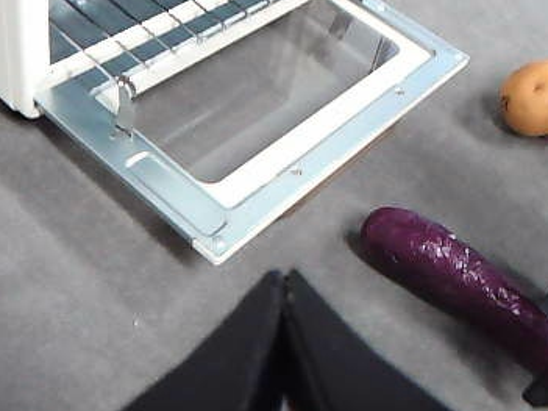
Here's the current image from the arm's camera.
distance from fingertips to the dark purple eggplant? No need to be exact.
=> Approximately 0.33 m.
